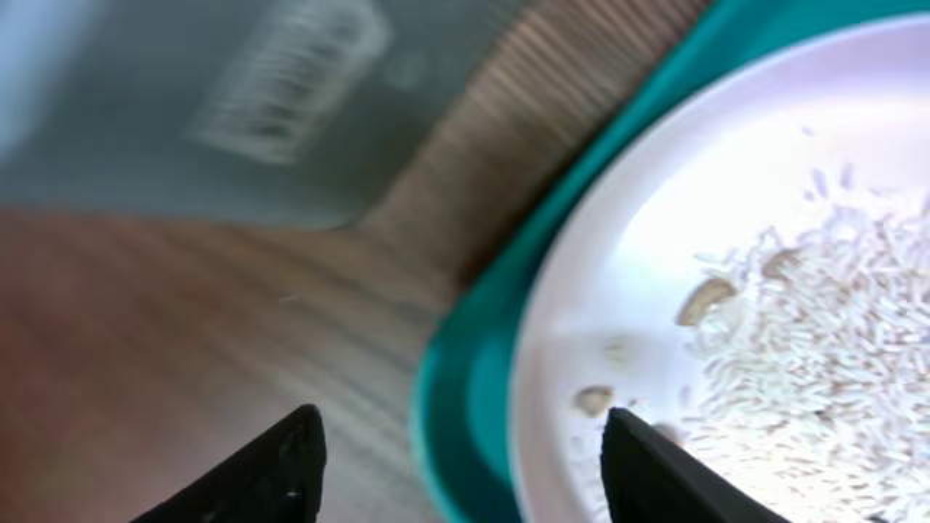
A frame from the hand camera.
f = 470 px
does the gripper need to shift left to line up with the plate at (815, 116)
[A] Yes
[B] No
[B]
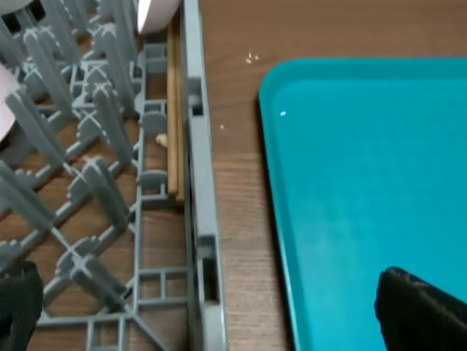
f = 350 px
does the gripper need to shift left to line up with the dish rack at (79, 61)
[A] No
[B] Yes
[B]
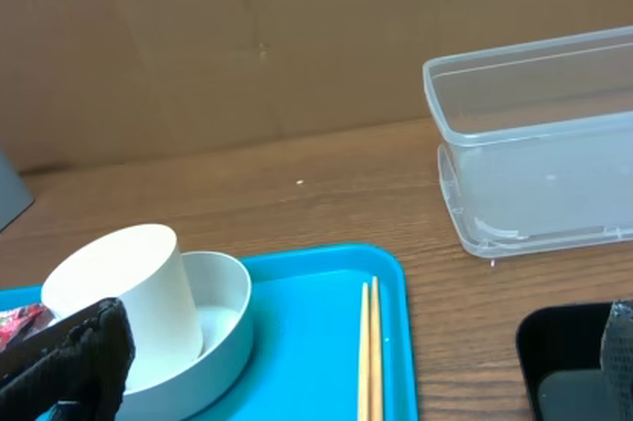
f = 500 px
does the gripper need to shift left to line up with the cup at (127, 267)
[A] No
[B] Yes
[B]
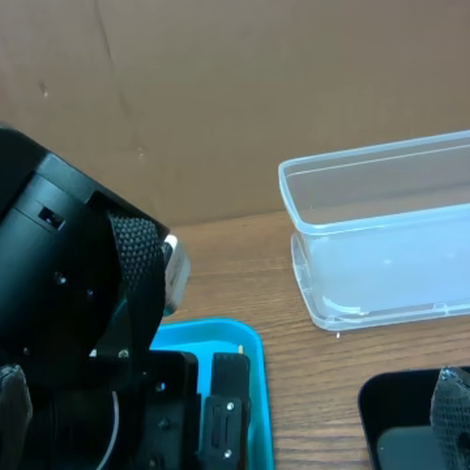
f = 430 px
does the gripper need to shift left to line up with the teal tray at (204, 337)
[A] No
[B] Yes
[B]
